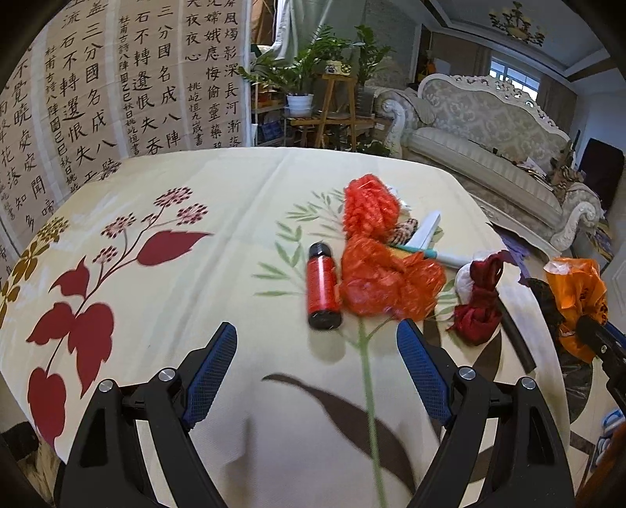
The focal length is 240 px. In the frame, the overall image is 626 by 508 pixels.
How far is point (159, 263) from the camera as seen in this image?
0.192 m

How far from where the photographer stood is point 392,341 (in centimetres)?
15.8

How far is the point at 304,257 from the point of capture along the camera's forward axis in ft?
0.694

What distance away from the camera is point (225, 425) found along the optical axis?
11.0 cm

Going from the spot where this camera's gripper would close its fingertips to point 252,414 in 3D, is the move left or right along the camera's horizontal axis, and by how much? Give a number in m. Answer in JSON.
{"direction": "left", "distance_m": 0.037}

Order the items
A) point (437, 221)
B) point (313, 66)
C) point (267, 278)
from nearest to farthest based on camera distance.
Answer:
point (267, 278) < point (437, 221) < point (313, 66)

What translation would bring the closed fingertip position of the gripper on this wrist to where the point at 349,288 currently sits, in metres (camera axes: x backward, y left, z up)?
(-0.026, -0.022, 0.018)

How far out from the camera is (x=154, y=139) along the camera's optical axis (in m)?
0.721

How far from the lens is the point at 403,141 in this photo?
59.61 inches

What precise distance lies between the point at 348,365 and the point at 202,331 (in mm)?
104

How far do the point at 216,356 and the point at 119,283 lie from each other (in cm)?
16.8

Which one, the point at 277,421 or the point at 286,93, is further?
the point at 286,93

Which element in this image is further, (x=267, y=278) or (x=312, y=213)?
(x=312, y=213)

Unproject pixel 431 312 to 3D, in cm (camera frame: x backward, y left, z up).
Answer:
(-17.6, -9.4, -4.0)

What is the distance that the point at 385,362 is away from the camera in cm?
14.6

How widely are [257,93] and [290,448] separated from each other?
1.522m

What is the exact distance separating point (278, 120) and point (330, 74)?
1.645ft

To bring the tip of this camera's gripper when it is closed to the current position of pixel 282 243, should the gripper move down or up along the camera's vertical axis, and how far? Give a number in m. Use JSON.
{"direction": "up", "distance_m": 0.053}

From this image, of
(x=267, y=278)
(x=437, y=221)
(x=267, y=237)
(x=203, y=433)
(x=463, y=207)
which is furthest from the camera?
(x=463, y=207)

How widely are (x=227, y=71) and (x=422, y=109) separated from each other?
1487 millimetres

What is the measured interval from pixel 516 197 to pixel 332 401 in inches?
67.78

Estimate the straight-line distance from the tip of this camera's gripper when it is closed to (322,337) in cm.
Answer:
3.3

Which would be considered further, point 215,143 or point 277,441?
point 215,143

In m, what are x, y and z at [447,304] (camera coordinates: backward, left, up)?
(-0.182, -0.113, -0.036)

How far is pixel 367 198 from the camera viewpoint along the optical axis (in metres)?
0.210

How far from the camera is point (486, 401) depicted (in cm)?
5.3

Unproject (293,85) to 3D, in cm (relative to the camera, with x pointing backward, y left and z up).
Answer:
(-111.6, 13.2, 103.5)
